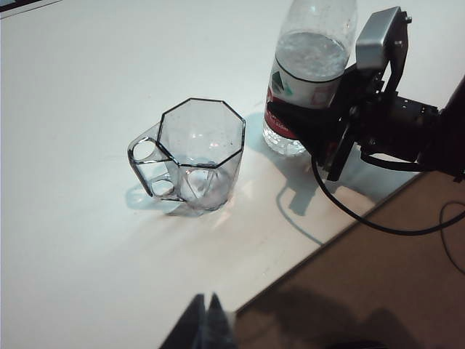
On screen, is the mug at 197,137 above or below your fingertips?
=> above
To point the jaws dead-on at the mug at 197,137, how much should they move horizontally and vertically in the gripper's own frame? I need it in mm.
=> 36 left / 54 down
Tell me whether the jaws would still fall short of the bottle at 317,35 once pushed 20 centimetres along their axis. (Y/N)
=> Y
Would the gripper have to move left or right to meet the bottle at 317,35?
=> right
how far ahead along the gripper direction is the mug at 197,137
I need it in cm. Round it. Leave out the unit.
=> 26
